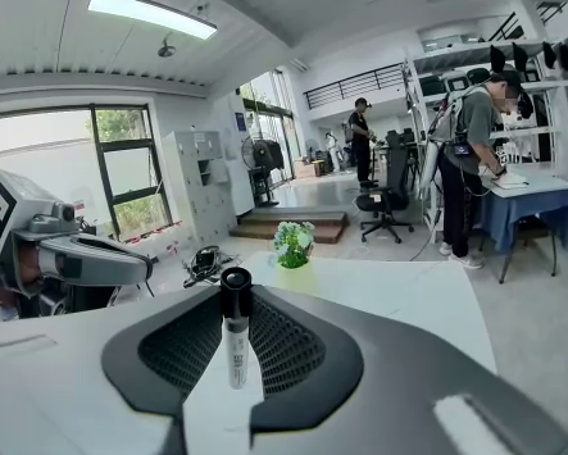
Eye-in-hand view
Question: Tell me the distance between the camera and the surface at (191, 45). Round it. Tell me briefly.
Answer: Roughly 1.6 m from the viewpoint.

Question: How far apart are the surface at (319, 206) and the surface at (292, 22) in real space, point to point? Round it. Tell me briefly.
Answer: They're about 2.8 m apart.

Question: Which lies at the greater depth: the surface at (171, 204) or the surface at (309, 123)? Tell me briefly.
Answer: The surface at (309, 123) is more distant.

